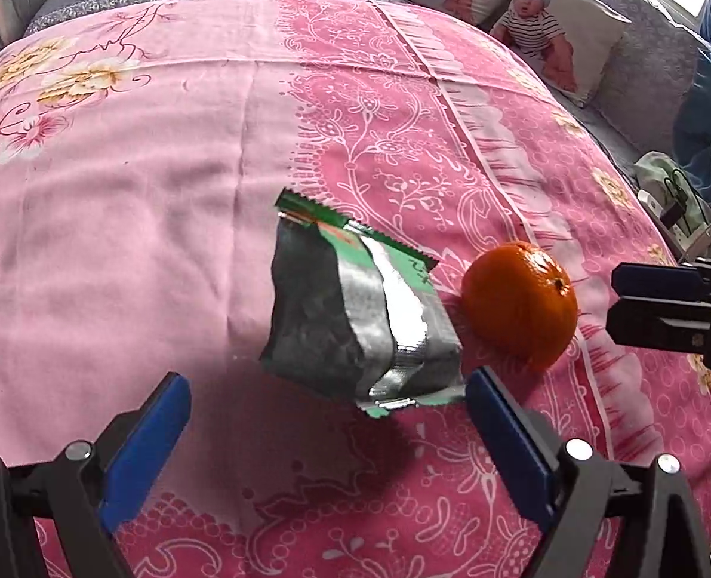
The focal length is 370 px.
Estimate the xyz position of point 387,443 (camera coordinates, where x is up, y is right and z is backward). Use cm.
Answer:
(-5.7, 1.2, -12.8)

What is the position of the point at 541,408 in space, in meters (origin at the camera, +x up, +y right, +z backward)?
(-0.056, 0.087, -0.149)

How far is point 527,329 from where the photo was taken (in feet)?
0.46

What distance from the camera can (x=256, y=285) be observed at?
0.15 m

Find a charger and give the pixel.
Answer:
(673, 214)

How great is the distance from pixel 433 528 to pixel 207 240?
0.15 metres

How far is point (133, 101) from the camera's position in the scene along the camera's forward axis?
0.20 m

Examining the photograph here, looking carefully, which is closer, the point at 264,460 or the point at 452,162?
the point at 264,460

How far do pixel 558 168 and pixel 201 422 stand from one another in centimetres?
29.6

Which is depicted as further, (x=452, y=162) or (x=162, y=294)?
(x=452, y=162)

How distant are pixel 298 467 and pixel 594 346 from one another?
0.542 ft

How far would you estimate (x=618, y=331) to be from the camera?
115mm

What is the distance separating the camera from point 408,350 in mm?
102

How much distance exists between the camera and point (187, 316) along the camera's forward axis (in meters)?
0.14

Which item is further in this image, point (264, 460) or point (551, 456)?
point (264, 460)

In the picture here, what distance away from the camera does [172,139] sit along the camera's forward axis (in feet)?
0.62

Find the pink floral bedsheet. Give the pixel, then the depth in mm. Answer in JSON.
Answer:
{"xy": [119, 202], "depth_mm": 159}

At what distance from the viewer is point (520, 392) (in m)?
0.15

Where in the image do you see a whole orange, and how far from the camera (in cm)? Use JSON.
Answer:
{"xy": [518, 303], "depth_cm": 14.2}

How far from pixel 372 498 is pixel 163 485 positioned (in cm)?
7.4
